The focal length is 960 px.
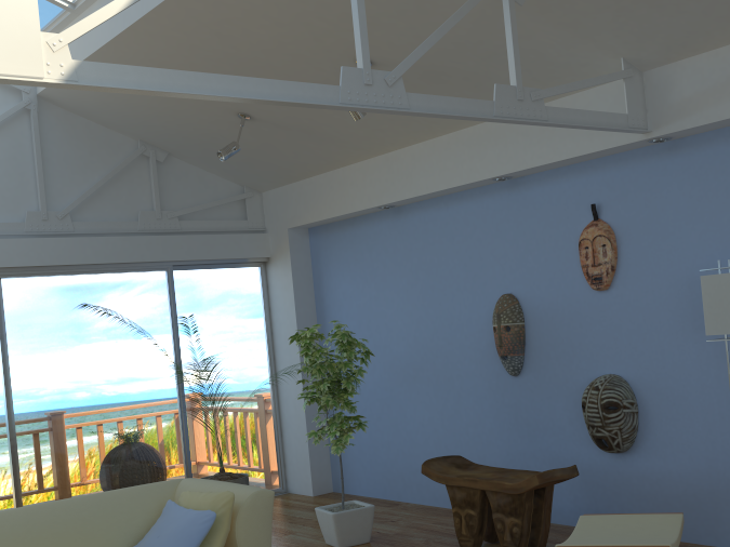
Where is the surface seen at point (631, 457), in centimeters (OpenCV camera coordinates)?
(154, 106, 543)

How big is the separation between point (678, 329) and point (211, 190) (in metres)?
4.22

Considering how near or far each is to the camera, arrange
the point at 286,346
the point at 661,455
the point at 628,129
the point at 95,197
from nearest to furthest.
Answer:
the point at 628,129, the point at 661,455, the point at 95,197, the point at 286,346

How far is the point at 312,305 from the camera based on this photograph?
7972 millimetres

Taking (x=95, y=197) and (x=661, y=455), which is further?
(x=95, y=197)

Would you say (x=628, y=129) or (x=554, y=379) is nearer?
(x=628, y=129)

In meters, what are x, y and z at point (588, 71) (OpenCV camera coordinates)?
(1.20, -1.08, 5.15)

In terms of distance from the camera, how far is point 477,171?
6.07 metres

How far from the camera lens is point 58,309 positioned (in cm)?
712

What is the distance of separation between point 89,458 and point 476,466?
3.04 metres

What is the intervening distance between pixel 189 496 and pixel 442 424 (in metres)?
2.55

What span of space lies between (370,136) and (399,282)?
3.71 ft

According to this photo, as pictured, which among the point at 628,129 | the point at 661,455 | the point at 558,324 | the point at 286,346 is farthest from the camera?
the point at 286,346

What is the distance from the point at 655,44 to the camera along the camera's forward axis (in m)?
4.76

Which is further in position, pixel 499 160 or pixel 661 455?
pixel 499 160

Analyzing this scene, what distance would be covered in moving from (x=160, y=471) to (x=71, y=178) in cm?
232

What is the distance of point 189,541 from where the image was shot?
4.26 metres

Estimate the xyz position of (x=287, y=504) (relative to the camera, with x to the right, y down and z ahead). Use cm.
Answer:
(-62, 183, 757)

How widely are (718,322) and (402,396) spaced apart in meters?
2.93

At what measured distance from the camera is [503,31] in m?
4.96

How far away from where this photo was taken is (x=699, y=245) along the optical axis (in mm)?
5018

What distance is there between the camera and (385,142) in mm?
6629

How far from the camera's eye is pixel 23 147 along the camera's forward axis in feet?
23.4
